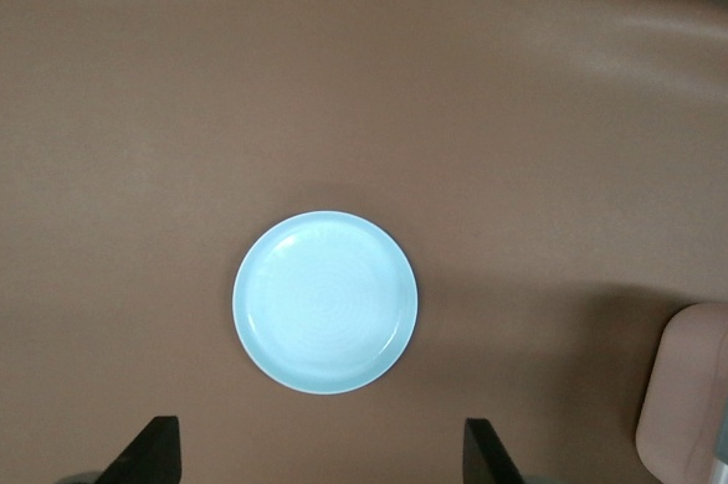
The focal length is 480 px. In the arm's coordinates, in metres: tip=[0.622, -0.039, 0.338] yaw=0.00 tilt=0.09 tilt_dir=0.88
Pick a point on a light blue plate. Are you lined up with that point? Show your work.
Light blue plate: at (324, 300)
Where the gripper would land: (323, 318)
Error right in the image ≈ 0.002 m
Error up in the image ≈ 0.019 m
Image right, in the arm's axes = (cos(yaw), sin(yaw)) = (cos(0.00), sin(0.00)) = (1.000, 0.000)
Image up, in the arm's axes = (-sin(yaw), cos(yaw)) = (0.000, 1.000)
Move = error right · image right + error up · image up = 0.002 · (1.000, 0.000) + 0.019 · (0.000, 1.000) = (0.002, 0.019) m
Goal = tip + move = (0.622, -0.039) + (0.002, 0.019) = (0.624, -0.020) m
Length of the move = √(0.002² + 0.019²) = 0.019 m
Lined up (within 0.02 m)? 0.019 < 0.02, so yes
